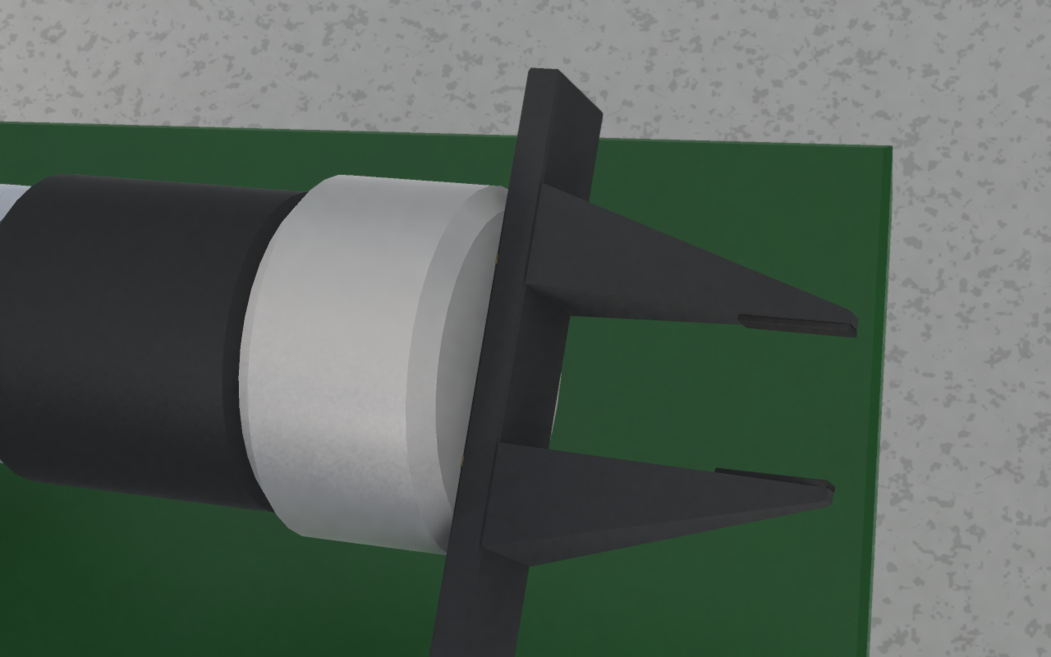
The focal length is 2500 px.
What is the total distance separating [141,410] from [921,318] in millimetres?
1130

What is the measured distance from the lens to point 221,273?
0.41 m

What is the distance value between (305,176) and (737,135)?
1.03m

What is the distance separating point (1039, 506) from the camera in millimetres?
1435

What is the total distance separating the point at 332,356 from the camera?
395mm

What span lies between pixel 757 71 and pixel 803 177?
1.06 meters

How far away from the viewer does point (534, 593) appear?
0.52 meters

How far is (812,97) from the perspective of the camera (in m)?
1.59

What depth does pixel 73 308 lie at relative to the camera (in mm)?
417

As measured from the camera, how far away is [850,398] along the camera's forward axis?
1.743 ft

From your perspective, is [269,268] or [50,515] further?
[50,515]

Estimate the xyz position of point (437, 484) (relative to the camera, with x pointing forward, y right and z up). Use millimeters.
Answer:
(398, -14, -25)

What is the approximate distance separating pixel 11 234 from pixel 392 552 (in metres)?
0.13

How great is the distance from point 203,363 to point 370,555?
12.8 centimetres

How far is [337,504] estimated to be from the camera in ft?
1.33

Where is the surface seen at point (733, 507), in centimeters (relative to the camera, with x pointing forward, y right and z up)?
(39.4, 3.3, -2.8)

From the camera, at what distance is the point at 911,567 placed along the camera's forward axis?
4.679 ft

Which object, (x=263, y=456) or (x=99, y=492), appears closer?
(x=263, y=456)

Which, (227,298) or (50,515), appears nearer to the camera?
(227,298)

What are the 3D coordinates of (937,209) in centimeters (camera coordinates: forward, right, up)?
(153.9, 25.4, 7.3)

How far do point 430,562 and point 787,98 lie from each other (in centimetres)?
110.1
